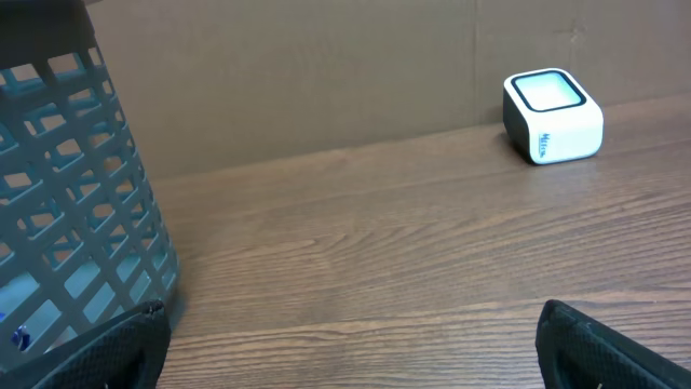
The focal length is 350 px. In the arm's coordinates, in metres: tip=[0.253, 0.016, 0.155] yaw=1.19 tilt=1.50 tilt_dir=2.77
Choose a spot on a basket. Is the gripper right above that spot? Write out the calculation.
Basket: at (75, 216)
Going straight down, the gripper lands: below the picture
Error right in the picture ≈ -0.155 m
Error up in the picture ≈ 0.096 m
Picture right, in the arm's axes = (cos(yaw), sin(yaw)) = (cos(1.19), sin(1.19)) = (0.372, 0.928)
Picture up, in the arm's axes = (-sin(yaw), cos(yaw)) = (-0.928, 0.372)
Move = error right × picture right + error up × picture up = -0.155 × (0.372, 0.928) + 0.096 × (-0.928, 0.372) = (-0.147, -0.108) m
Goal = tip + move = (0.253, 0.016) + (-0.147, -0.108) = (0.106, -0.092) m
Distance to move = √((-0.147)² + (-0.108)²) = 0.182 m
Lined up (within 0.02 m)? 0.182 ≥ 0.02, so no
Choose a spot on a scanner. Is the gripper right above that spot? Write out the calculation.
Scanner: at (551, 115)
Going straight down, the gripper lands: below the picture
Error right in the picture ≈ 0.240 m
Error up in the picture ≈ 0.358 m
Picture right, in the arm's axes = (cos(yaw), sin(yaw)) = (cos(1.19), sin(1.19)) = (0.372, 0.928)
Picture up, in the arm's axes = (-sin(yaw), cos(yaw)) = (-0.928, 0.372)
Move = error right × picture right + error up × picture up = 0.240 × (0.372, 0.928) + 0.358 × (-0.928, 0.372) = (-0.243, 0.356) m
Goal = tip + move = (0.253, 0.016) + (-0.243, 0.356) = (0.010, 0.372) m
Distance to move = √((-0.243)² + 0.356²) = 0.431 m
Lined up (within 0.02 m)? 0.431 ≥ 0.02, so no
